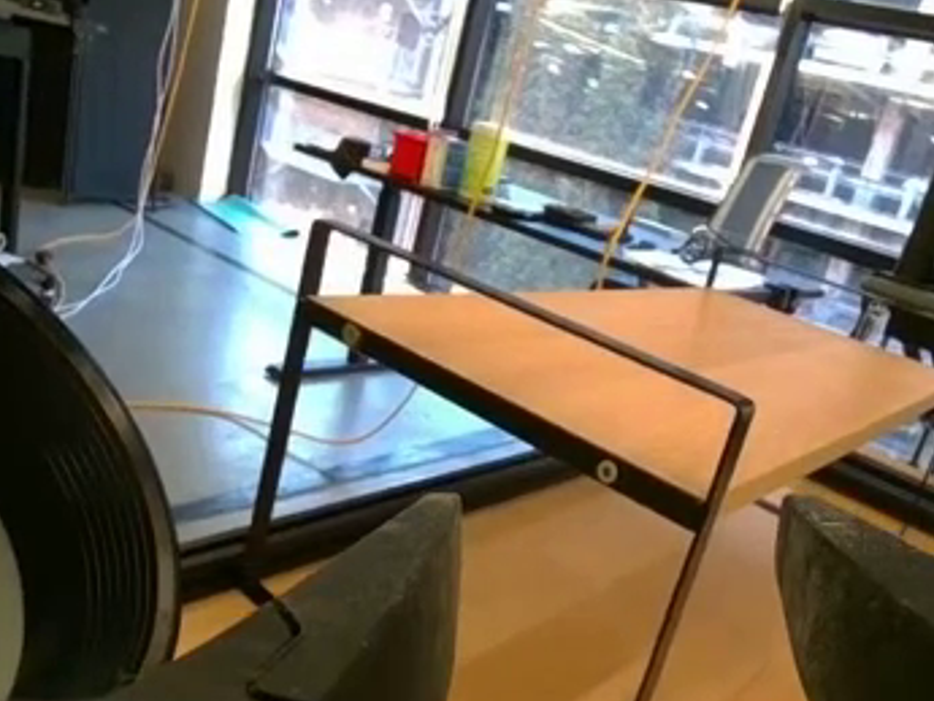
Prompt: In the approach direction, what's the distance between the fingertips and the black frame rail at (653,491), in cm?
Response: 14.6 cm

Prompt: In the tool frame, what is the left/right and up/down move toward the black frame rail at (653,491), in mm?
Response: right: 31 mm, down: 70 mm

